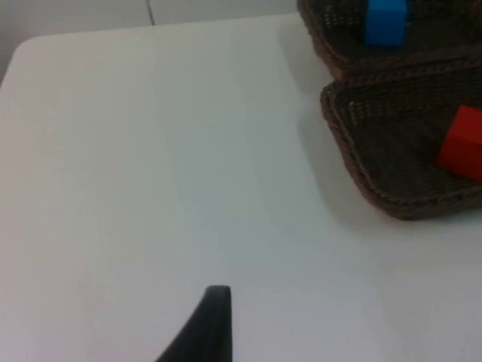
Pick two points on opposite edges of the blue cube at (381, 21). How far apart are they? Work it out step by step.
True span ≈ 5.0 cm
Endpoints: (366, 21), (405, 23)
Span in the image = sqrt((405 - 366)^2 + (23 - 21)^2) = 39 px
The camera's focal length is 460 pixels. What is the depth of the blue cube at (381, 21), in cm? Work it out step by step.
Depth = focal length * true span / span in the image = 460 * 5.0 / 39 = 59.0 cm
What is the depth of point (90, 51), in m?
0.709
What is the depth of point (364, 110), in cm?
54.5
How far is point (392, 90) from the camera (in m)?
0.538
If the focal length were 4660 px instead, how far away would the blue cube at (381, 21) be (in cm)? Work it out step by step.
Depth = focal length * true span / span in the image = 4660 * 5.0 / 39 = 597.4 cm
